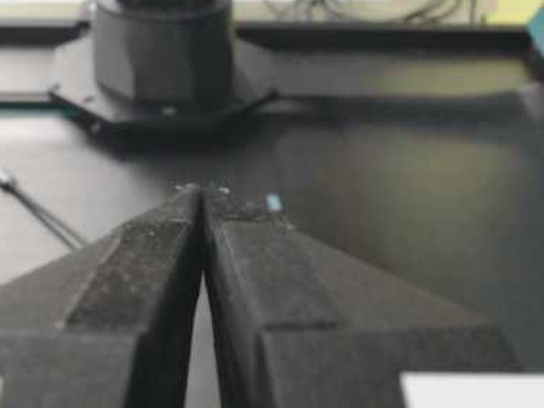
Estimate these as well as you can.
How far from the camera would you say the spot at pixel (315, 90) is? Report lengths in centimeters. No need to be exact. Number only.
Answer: 74
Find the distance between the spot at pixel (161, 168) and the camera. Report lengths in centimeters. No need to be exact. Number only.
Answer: 62
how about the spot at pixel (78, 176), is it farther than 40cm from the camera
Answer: Yes.
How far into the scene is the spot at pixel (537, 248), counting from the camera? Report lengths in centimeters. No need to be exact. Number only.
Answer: 58
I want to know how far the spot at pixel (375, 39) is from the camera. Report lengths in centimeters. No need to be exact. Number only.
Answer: 82
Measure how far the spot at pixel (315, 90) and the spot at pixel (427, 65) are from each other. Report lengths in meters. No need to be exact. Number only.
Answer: 0.12
